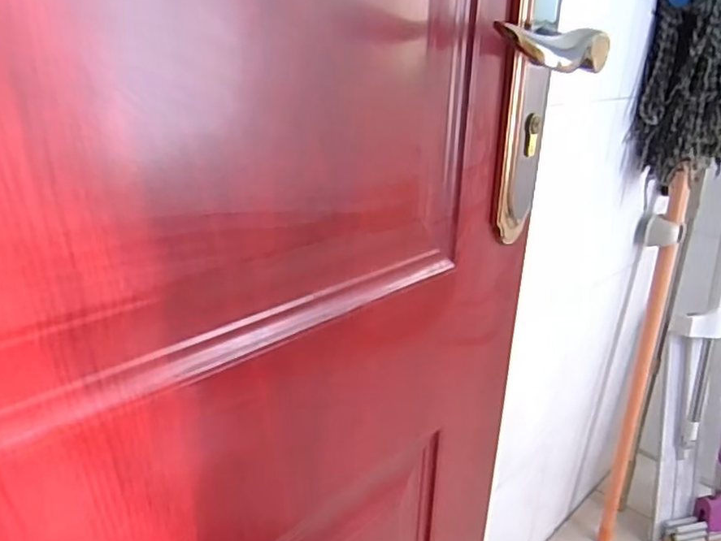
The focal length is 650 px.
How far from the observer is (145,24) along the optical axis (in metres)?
0.257

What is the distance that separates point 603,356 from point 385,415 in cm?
92.4

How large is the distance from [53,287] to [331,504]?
0.769 ft

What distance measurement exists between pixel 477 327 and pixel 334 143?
0.725 ft

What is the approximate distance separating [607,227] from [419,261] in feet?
2.503

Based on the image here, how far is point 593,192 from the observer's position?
102.6 centimetres

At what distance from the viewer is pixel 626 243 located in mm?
1108

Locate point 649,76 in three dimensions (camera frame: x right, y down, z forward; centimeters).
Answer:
(41.8, -27.8, 92.9)

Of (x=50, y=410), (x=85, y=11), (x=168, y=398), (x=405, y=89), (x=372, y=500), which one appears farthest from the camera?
(x=372, y=500)

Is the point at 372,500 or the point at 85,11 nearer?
the point at 85,11

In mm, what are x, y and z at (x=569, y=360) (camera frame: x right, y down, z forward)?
(407, 173, 1201)

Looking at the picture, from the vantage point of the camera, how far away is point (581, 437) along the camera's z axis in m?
1.258

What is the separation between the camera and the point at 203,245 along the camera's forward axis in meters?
0.295

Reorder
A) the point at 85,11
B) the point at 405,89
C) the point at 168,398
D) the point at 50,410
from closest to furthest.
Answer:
1. the point at 85,11
2. the point at 50,410
3. the point at 168,398
4. the point at 405,89

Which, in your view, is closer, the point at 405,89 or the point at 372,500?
the point at 405,89

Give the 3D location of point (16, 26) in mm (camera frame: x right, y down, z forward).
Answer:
(-101, -71, 228)

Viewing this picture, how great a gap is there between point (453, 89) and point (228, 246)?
17.7cm

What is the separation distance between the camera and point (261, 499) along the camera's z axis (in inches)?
14.21

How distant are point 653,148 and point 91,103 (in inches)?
35.56

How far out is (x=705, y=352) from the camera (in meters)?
1.192

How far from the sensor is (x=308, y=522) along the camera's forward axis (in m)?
0.402

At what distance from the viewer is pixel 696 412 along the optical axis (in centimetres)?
122.3

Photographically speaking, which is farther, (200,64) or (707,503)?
(707,503)
